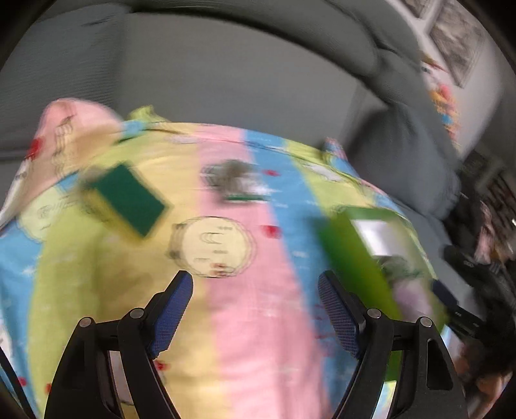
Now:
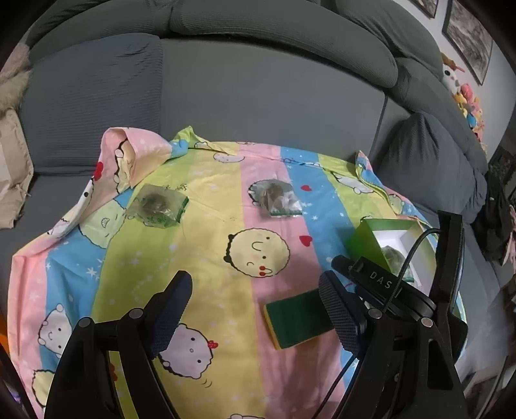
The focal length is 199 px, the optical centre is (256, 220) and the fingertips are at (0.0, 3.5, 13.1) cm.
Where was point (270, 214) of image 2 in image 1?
[228, 198]
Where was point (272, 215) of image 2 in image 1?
[229, 199]
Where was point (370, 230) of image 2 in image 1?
[348, 221]
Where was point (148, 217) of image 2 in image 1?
[87, 202]
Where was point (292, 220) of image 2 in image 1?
[253, 206]
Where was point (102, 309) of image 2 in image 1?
[38, 315]
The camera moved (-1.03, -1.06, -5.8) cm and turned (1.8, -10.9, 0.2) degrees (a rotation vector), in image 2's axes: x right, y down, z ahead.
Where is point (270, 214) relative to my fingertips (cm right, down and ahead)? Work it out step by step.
Same point in image 1: (228, 198)
Lens distortion: small
Without the rotation = (228, 198) rotated by (-1.8, 10.9, -0.2) degrees = (266, 205)
Shift in y = 205 - 214 = -9 px, too small to triangulate
Depth by eye ≈ 33.0 cm
Right of the camera = (x - centre x) · depth / focal length = (270 - 256) · 33.0 / 199 = 2.3 cm
Down from the camera = (y - centre y) · depth / focal length = (214 - 220) · 33.0 / 199 = -1.0 cm
Offset = (right, down, depth) - fingertips = (2.3, -1.0, 33.0) - (0.0, 3.5, 13.1) = (2.3, -4.5, 19.9) cm
Is that point where the fingertips would close? no
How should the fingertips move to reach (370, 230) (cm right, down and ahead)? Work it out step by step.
Same point in image 1: (348, 221)
Lens distortion: too large to triangulate
Depth by eye ≈ 28.8 cm
Right of the camera ≈ 18.7 cm
Down from the camera ≈ 1.7 cm
Offset = (right, down, depth) - fingertips = (18.7, 1.7, 28.8) - (0.0, 3.5, 13.1) = (18.7, -1.8, 15.7) cm
Is that point where the fingertips would close? no
